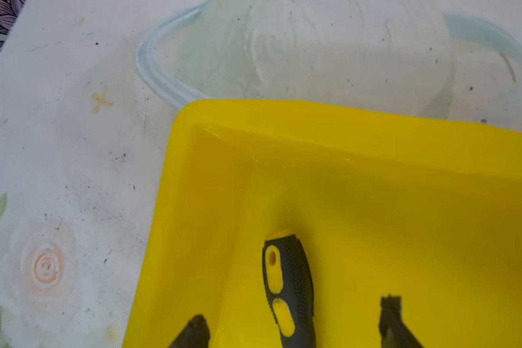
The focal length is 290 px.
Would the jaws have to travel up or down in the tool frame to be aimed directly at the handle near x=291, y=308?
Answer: down
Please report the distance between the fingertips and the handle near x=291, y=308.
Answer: 60 mm
